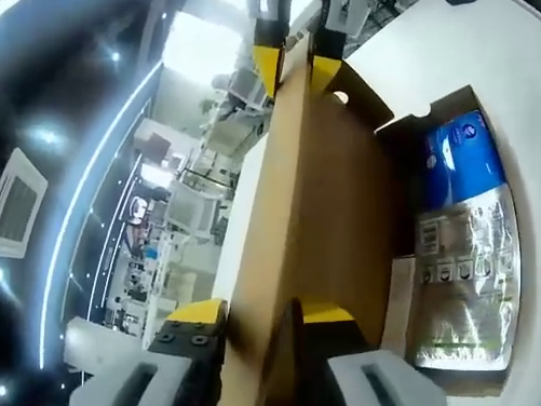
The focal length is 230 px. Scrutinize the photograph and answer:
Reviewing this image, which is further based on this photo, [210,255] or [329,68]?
[210,255]

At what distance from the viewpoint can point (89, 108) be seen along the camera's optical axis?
102.86 inches

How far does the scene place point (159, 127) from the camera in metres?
5.073

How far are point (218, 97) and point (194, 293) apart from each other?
146.87 inches

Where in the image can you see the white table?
(533, 79)

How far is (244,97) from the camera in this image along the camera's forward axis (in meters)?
2.648

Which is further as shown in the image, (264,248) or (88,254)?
(88,254)

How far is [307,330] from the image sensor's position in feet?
0.255

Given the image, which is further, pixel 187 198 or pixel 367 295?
pixel 187 198

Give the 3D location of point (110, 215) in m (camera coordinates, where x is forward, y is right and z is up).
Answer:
(4.492, -3.826, -0.315)

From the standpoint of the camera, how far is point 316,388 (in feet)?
0.159

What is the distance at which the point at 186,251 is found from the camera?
2.641 m

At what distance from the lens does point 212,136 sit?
13.094ft

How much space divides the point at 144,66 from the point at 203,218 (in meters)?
3.829

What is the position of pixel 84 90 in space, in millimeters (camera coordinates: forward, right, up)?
(2317, -2858, 1764)

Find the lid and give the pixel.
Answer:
(296, 262)

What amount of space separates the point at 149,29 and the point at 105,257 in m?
5.186

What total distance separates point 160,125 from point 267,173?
236.44 inches

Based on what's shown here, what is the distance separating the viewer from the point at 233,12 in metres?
3.110
